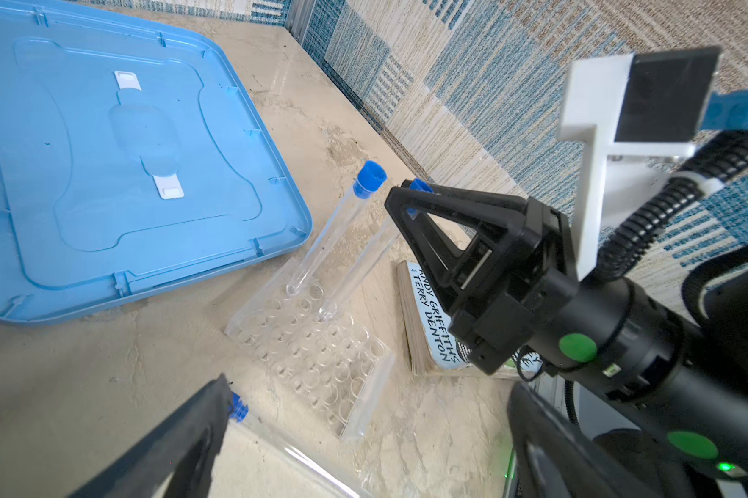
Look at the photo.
**Question:** Starting at the test tube seen at (372, 176) in the picture, which direction, right or left, leads horizontally to the pale blue plastic lid seen at (92, 237)?
1. right
2. left
**Answer:** 2. left

**Question:** If objects are stored in an array ordered by image column, with index 0 at the left, which gets the last index: the pale blue plastic lid seen at (92, 237) or the test tube seen at (372, 176)?
1. the pale blue plastic lid
2. the test tube
**Answer:** 2. the test tube

